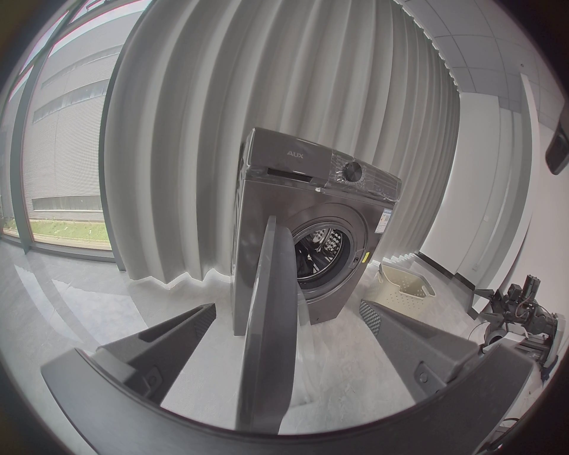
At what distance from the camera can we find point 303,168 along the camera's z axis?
368 millimetres

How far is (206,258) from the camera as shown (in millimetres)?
864

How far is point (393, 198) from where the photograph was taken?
1.677ft

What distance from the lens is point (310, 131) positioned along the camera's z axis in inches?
30.28

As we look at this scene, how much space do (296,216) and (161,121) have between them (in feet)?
2.249

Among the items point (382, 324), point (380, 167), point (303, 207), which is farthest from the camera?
point (380, 167)

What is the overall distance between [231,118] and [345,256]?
78.7cm

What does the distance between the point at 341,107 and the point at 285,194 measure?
79.8 centimetres

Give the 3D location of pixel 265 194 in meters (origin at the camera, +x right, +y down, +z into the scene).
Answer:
(-0.045, -0.081, 0.378)

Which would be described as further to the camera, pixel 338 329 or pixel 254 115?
pixel 338 329

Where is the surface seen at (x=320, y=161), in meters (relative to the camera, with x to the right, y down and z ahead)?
(0.096, -0.172, 0.378)

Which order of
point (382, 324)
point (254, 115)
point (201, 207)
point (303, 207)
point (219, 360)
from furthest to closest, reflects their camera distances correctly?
point (201, 207) > point (254, 115) > point (219, 360) > point (303, 207) > point (382, 324)

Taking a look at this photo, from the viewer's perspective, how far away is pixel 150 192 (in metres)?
0.543

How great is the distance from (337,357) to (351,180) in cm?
81.7

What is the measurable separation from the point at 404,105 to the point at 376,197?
103.9 cm

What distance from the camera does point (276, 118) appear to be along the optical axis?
2.198 ft

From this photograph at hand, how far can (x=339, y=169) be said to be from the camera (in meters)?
0.402

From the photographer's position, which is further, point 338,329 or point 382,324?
point 338,329

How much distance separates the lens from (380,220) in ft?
1.811

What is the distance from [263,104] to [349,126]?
51.9 centimetres

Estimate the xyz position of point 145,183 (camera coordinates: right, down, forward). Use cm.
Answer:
(-62.2, -19.8, 53.1)

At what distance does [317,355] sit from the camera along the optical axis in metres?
0.608

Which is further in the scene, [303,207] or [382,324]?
[303,207]
